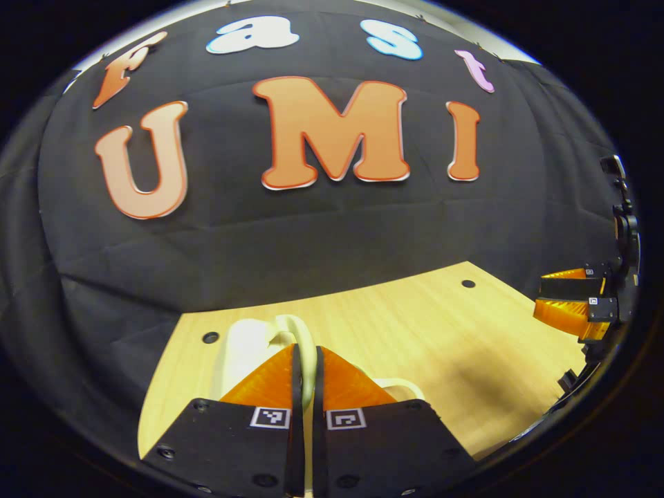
The camera sees the surface at (396, 234) at a depth of 636 mm.
In this photo, of the surface at (338, 269) and the surface at (366, 354), the one closer to the camera is the surface at (366, 354).
The range from the camera to the surface at (474, 245) is 767 mm.
The depth of the surface at (356, 211) is 566 mm.
The surface at (425, 138) is at a depth of 507 mm.
Looking through the camera, the surface at (312, 314) is about 623 mm away.
The distance separating the surface at (396, 234) and the surface at (474, 245) is roughly 410 mm.
